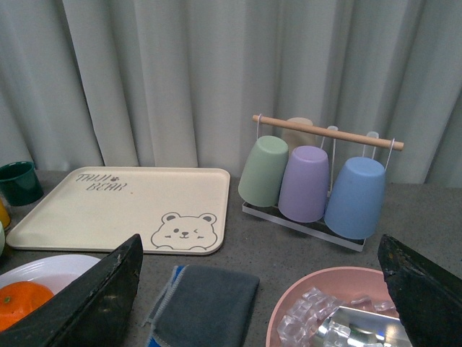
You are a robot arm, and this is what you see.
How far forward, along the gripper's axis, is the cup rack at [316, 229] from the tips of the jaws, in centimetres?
Approximately 31.4cm.
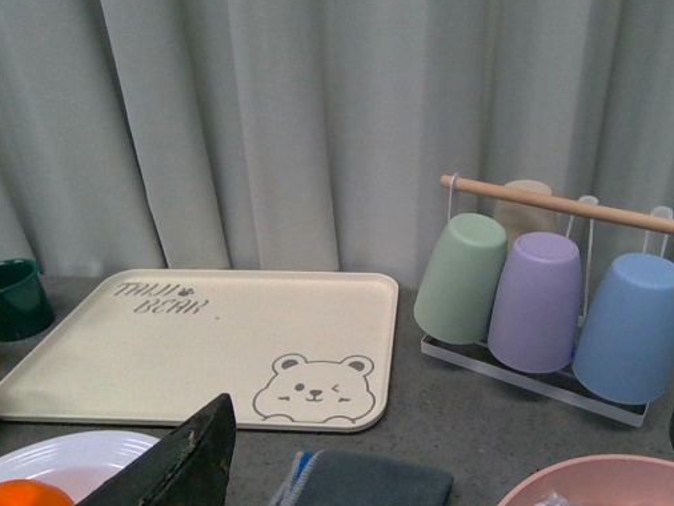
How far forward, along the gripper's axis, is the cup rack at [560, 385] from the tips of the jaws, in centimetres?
Approximately 31.5cm.
